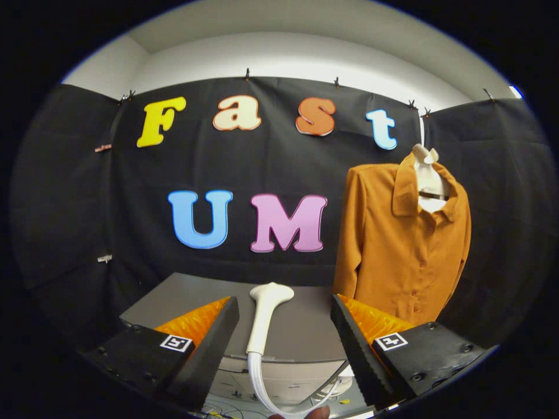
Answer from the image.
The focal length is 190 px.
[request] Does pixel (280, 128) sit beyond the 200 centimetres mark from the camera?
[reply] no
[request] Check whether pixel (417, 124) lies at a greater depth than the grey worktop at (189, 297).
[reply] yes
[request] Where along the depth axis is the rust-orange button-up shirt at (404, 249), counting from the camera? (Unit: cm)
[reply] 36.5
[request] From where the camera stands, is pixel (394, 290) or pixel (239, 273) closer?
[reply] pixel (394, 290)
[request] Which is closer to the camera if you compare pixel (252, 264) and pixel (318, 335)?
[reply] pixel (318, 335)
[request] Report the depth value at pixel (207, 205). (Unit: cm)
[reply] 85.3
